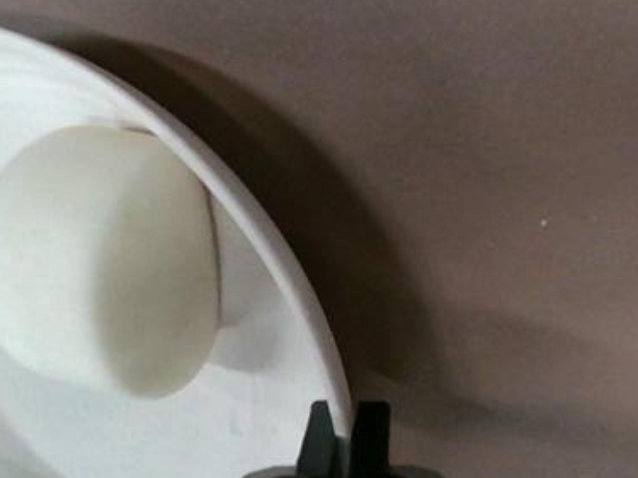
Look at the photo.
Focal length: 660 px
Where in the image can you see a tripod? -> I don't see the tripod anywhere in the frame.
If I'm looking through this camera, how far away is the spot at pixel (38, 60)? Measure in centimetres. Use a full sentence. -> From where the picture was taken, the spot at pixel (38, 60) is about 16.6 centimetres away.
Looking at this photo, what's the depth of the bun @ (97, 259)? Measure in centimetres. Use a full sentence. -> Relative to the camera, the bun @ (97, 259) sits at a depth of 14.6 centimetres.
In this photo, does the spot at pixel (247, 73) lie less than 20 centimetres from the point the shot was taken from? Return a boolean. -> true
